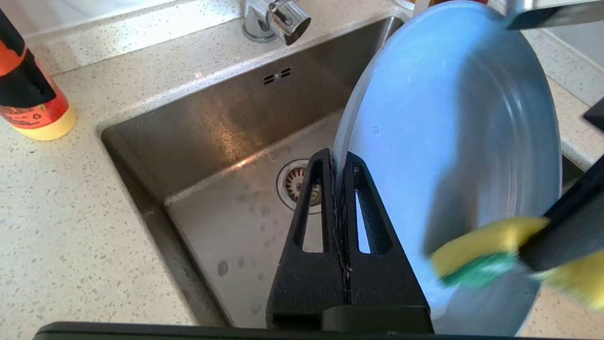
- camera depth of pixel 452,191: 8 inches
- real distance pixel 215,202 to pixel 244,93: 8 inches
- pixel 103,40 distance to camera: 15 inches
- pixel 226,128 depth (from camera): 19 inches
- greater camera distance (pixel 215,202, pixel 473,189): pixel 215,202
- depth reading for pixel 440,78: 7 inches
